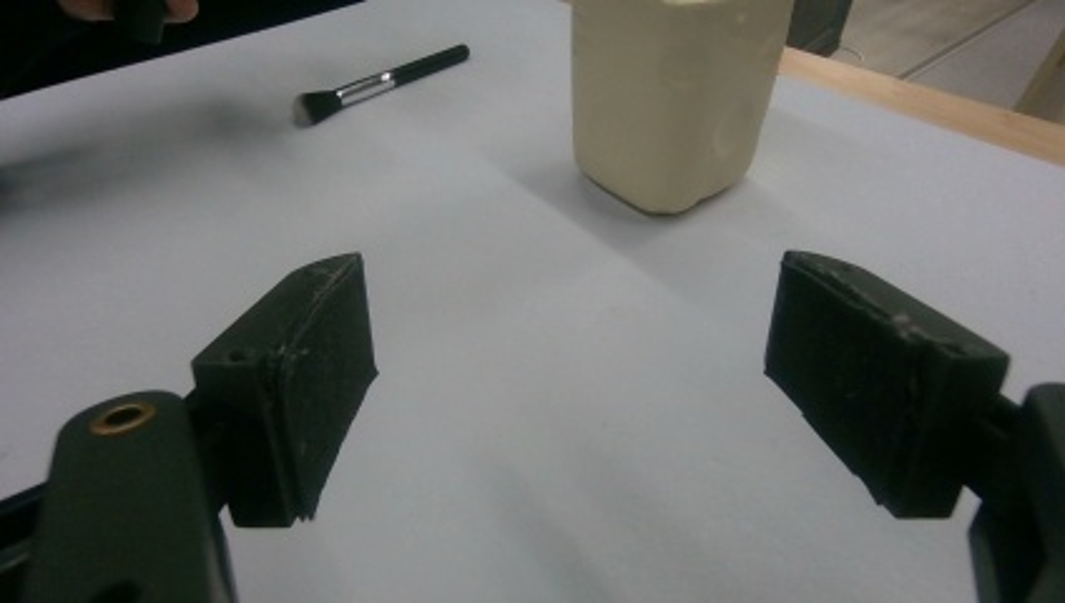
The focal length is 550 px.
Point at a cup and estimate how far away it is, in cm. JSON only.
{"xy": [679, 86], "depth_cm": 23.5}
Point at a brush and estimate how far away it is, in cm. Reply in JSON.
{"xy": [378, 84], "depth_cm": 41.2}
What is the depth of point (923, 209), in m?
0.281
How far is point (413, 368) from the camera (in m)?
0.228
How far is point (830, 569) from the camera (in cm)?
16.1
